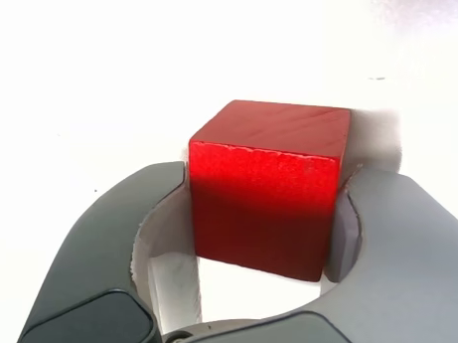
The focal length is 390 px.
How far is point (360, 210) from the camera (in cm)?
8.4
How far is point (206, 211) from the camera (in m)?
0.113
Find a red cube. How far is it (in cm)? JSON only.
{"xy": [266, 188], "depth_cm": 10.2}
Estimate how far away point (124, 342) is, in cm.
6.5
